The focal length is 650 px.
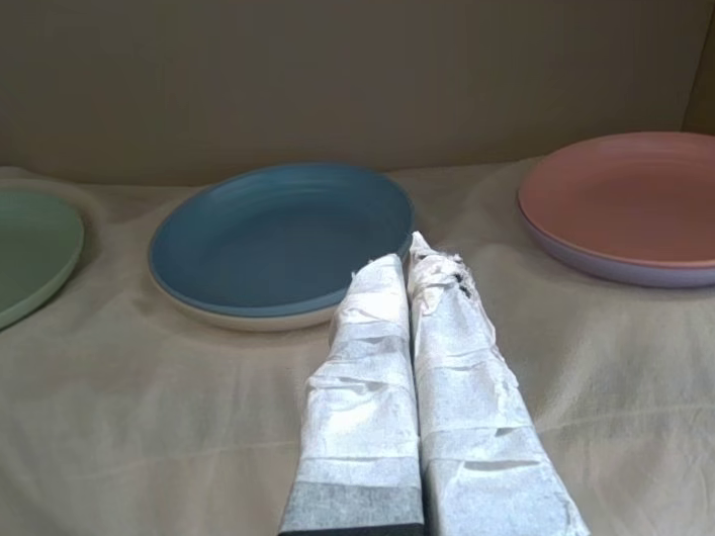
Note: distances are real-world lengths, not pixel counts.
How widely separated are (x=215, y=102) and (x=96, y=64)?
113mm

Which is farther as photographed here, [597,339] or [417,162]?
[417,162]

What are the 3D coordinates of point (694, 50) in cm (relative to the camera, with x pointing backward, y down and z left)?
(-62.0, -20.4, -31.6)

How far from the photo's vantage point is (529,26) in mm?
604

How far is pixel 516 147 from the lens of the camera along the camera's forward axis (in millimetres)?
662

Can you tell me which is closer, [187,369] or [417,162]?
[187,369]

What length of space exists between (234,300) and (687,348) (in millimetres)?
291

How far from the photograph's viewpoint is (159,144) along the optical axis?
0.651m

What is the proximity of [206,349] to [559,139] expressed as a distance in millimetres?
429

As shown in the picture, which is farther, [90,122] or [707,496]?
[90,122]

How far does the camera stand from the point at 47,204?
21.57 inches

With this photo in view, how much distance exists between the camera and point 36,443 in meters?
0.403

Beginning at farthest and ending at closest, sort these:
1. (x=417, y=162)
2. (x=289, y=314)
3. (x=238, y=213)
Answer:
(x=417, y=162) → (x=238, y=213) → (x=289, y=314)

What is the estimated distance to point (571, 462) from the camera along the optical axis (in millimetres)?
411

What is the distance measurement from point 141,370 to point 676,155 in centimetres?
44.7

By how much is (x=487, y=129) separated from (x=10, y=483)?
509mm

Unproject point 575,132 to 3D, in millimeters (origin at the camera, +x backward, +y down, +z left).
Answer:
(-656, -134, -217)

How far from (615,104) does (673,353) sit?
328 mm

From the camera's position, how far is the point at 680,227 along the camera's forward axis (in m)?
0.475

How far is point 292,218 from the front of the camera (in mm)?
532

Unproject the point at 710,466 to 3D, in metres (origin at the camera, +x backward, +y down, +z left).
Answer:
(-0.424, 0.132, -0.235)

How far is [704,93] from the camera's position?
0.617 m

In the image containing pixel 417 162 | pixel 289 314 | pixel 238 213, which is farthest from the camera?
pixel 417 162
